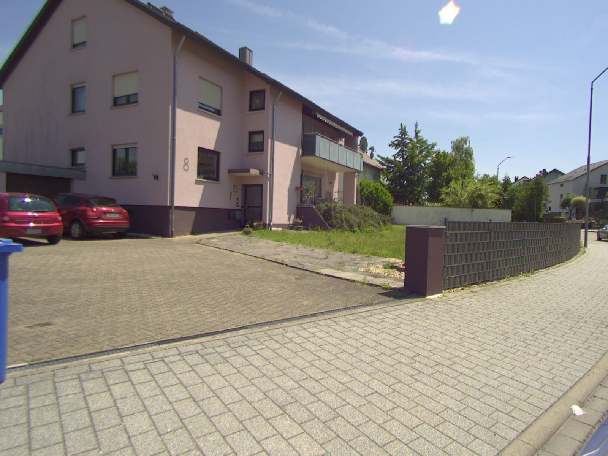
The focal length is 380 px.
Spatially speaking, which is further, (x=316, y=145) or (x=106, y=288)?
(x=316, y=145)

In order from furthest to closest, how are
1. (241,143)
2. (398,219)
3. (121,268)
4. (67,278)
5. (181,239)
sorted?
(398,219), (241,143), (181,239), (121,268), (67,278)

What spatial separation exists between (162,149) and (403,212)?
890 inches

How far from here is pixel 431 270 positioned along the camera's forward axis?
625 centimetres

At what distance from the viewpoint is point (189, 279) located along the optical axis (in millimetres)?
7062

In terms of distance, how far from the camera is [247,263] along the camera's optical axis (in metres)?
9.24

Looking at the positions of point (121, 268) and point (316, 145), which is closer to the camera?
point (121, 268)

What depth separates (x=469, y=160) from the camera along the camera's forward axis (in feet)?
128

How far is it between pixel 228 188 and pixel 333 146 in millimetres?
7065

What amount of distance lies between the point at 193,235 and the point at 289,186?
5.86m

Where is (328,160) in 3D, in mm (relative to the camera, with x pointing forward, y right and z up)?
(21318, 1432, 3707)

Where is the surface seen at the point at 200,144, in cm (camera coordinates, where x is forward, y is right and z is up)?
(1611, -434, 340)

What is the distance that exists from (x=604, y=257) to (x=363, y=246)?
909 centimetres

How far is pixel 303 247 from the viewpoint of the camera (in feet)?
41.6

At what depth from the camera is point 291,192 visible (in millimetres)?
19586

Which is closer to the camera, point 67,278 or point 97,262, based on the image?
point 67,278

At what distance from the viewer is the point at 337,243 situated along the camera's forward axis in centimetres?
1320

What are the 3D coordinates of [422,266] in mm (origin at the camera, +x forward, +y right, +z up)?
(6347, 2028, -628)

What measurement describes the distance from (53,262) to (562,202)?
66297mm

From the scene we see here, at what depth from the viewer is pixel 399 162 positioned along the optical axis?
43.7 meters

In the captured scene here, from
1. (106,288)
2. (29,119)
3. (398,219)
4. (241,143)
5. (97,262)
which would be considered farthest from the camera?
(398,219)

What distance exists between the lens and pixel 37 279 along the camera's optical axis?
6.71m

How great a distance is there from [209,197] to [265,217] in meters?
2.72
